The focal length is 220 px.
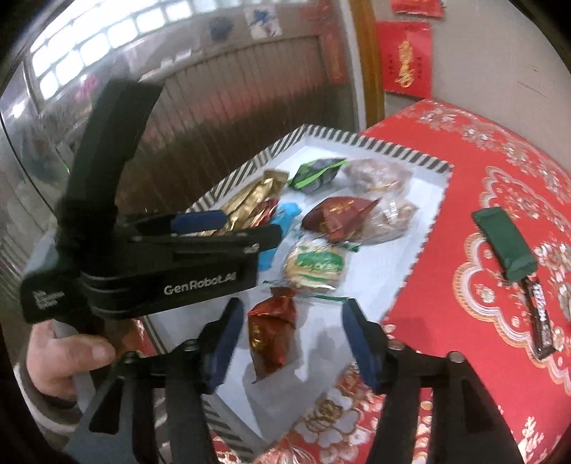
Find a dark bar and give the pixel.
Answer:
[542,319]

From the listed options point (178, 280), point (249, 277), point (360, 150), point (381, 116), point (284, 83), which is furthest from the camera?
point (381, 116)

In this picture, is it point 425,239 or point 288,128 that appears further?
point 288,128

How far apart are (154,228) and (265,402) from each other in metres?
0.155

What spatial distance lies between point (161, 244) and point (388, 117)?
0.461 m

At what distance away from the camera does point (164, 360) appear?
70mm

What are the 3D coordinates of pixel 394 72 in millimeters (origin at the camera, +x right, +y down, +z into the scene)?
(318, -532, 463)

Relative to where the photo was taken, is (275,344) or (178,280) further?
(275,344)

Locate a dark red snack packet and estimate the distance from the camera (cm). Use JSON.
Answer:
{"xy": [273, 336], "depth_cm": 13.2}

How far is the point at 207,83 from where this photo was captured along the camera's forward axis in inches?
12.04

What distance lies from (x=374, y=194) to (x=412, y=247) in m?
0.061

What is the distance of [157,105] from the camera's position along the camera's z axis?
0.885 feet

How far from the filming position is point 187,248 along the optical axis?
0.088 meters

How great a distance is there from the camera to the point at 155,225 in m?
0.144

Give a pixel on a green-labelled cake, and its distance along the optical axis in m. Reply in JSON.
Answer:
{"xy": [316, 266], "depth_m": 0.167}

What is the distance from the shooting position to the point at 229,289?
103mm

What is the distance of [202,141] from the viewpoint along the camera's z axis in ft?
1.211

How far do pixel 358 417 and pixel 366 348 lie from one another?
88 mm

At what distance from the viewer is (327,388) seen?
13.1cm

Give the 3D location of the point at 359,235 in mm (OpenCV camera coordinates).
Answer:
(59, -9, 183)
